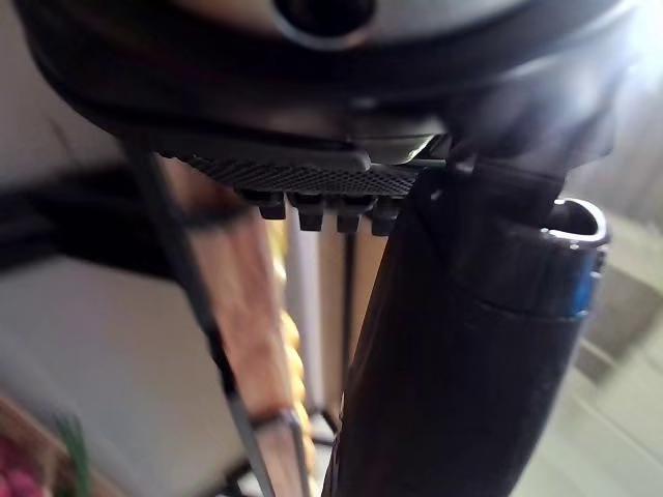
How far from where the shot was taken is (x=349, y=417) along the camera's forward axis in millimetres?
73

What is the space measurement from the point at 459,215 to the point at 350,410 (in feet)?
0.17

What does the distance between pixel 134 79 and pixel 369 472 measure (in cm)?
8.3

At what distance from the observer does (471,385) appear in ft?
0.18

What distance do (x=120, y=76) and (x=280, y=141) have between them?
2.3cm

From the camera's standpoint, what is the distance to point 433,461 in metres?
0.06

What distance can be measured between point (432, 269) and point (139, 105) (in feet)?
0.17

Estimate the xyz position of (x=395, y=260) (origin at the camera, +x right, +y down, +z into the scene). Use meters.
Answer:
(0.010, -0.001, 0.060)

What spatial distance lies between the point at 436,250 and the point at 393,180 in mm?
24

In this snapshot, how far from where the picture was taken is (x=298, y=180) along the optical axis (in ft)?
0.25

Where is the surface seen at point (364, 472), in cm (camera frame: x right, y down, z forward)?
(0.5, 4.5, 6.9)

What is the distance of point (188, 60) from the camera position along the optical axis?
0.131ft

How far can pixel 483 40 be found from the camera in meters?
0.04

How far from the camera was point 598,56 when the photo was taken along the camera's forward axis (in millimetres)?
36

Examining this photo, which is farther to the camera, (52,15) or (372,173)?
(372,173)

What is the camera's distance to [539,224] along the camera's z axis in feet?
0.15

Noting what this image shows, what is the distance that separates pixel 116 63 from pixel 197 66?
1.2cm

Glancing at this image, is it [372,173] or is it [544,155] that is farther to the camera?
[372,173]

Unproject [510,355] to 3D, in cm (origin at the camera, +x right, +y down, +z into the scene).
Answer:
(2.8, 1.5, 5.2)

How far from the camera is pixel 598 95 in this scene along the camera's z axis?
0.04m
